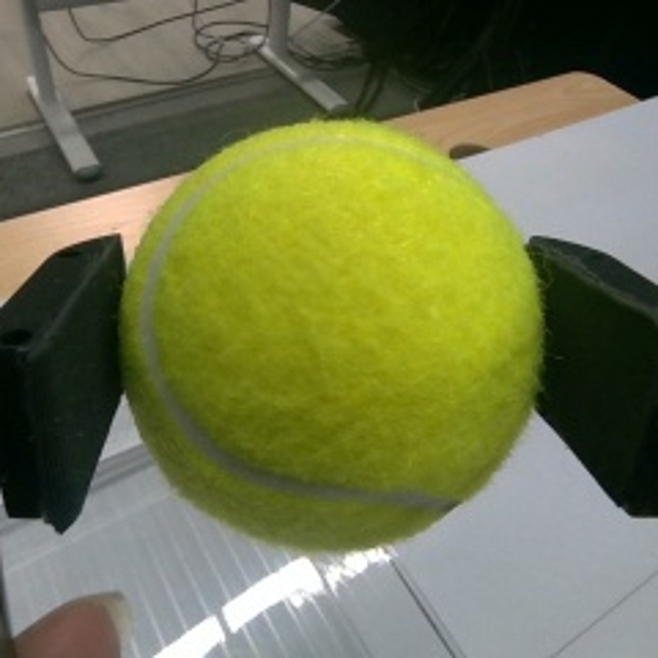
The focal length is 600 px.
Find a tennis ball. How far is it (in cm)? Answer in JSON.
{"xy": [330, 319], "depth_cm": 8.1}
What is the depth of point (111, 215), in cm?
44.1
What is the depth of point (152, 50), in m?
2.053
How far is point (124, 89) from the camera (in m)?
1.862
